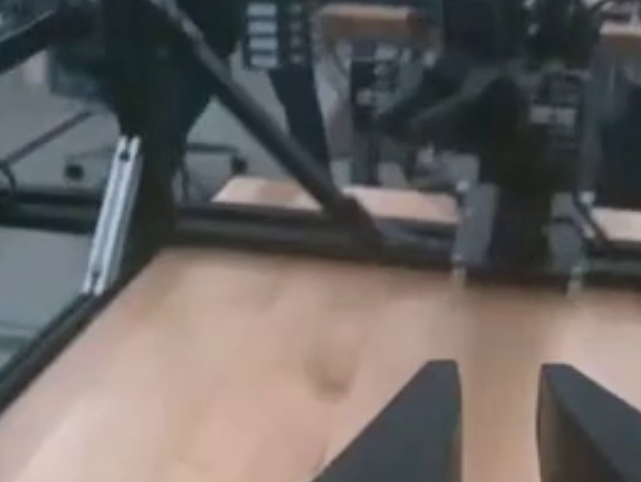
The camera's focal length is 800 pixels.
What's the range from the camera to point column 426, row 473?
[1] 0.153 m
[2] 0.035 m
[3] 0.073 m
3

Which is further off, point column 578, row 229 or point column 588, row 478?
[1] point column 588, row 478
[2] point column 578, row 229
2

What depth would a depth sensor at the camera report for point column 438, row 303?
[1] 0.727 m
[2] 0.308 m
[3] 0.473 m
1

